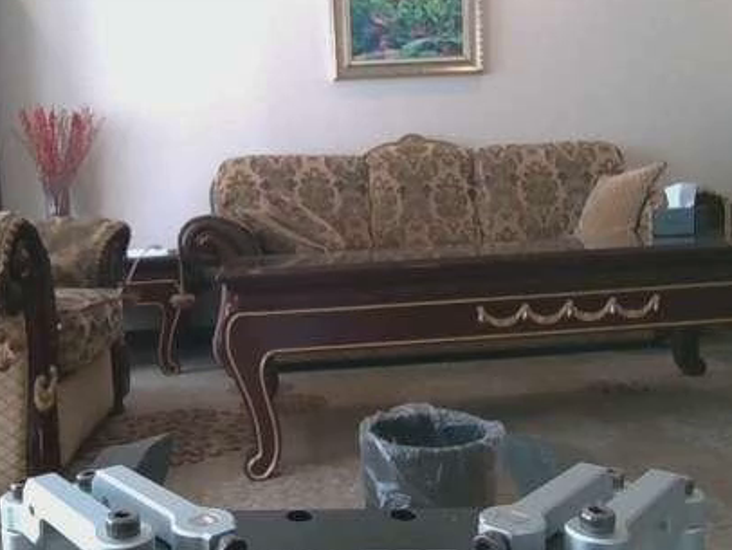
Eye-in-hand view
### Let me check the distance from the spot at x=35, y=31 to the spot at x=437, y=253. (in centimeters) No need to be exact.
about 277 centimeters

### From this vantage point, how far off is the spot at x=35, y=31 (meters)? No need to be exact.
about 3.49 meters

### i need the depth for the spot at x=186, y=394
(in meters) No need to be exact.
about 2.57 meters

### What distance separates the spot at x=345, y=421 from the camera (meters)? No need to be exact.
about 2.16 meters

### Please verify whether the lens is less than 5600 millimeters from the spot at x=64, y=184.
yes

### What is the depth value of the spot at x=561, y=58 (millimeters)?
about 3883 millimeters

